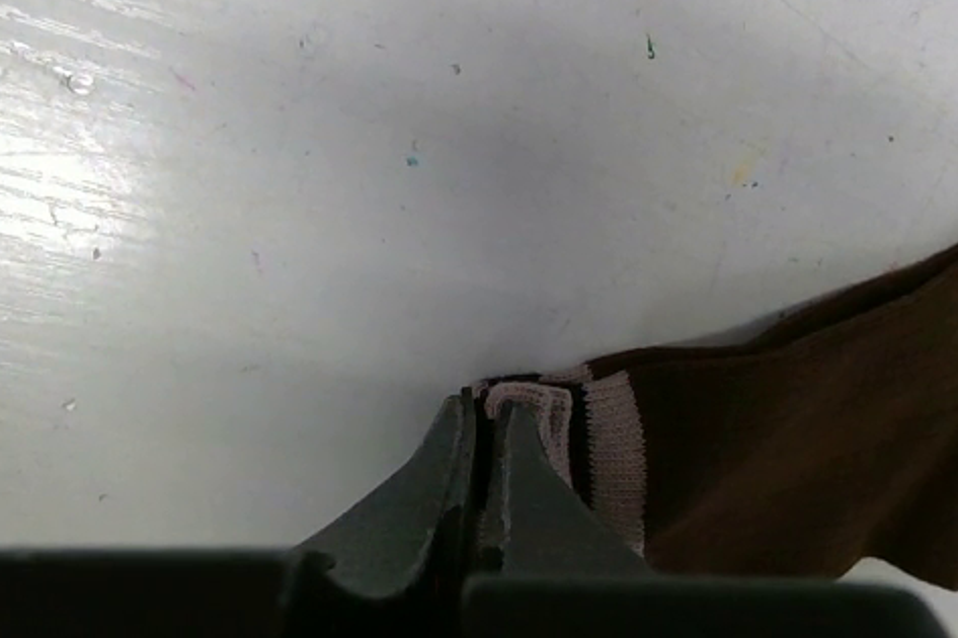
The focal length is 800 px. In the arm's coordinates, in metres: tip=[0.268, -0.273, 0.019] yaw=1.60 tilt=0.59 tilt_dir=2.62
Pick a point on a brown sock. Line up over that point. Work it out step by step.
Brown sock: at (908, 424)
Spot straight below the gripper: (478, 391)
Error right in the image ~ 0.104 m
Error up in the image ~ -0.022 m
Image right, in the arm's axes = (cos(yaw), sin(yaw)) = (cos(1.60), sin(1.60)) = (-0.029, 1.000)
Image up, in the arm's axes = (-sin(yaw), cos(yaw)) = (-1.000, -0.029)
Move = error right * image right + error up * image up = 0.104 * (-0.029, 1.000) + (-0.022) * (-1.000, -0.029) = (0.019, 0.105) m
Goal = tip + move = (0.268, -0.273) + (0.019, 0.105) = (0.287, -0.168) m
Length of the move = sqrt(0.019**2 + 0.105**2) = 0.107 m
Lined up already (within 0.02 m)? 0.107 >= 0.02, so no
